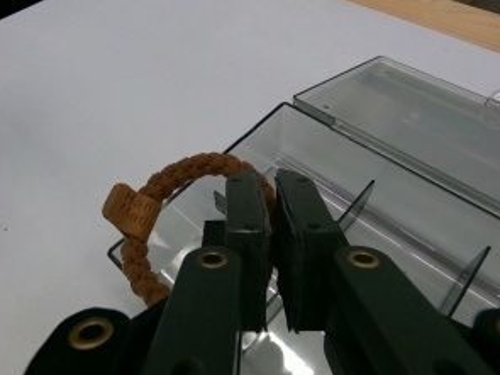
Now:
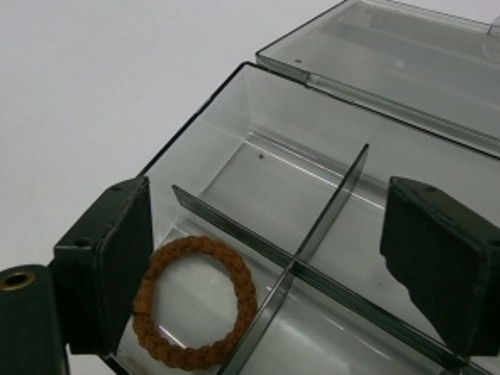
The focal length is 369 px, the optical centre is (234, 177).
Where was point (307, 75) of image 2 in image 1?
[333, 120]
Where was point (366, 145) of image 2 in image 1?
[373, 180]
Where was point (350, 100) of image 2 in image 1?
[364, 144]
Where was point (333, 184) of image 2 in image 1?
[341, 208]
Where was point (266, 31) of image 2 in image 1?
[300, 76]
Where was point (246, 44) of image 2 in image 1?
[282, 84]
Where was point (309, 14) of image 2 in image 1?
[337, 66]
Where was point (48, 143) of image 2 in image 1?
[105, 143]
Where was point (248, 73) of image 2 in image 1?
[285, 112]
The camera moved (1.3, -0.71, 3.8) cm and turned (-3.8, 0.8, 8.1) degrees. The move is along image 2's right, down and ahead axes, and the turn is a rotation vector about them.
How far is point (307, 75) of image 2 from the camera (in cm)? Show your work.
In image 1: (333, 120)
Lens distortion: small
Without the rotation = (333, 120) rotated by (3.8, -0.8, -8.1) degrees = (318, 82)
Shift in x = 318 − 307 = 11 px
Pixels from centre = 318 − 234 = 84 px
Depth = (focal length × move right − pixels from centre × move ahead) ÷ shift = (369 × 1.3 − 84 × 3.8) ÷ 11 = (479.7 − 319.2) ÷ 11 = 160.5 ÷ 11 = 14.6 cm
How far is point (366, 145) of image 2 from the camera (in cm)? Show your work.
In image 1: (373, 180)
Lens distortion: small
Without the rotation = (373, 180) rotated by (3.8, -0.8, -8.1) degrees = (365, 136)
Shift in y = 136 − 145 = -9 px, too small to triangulate
Estimated depth ≈ 15.2 cm
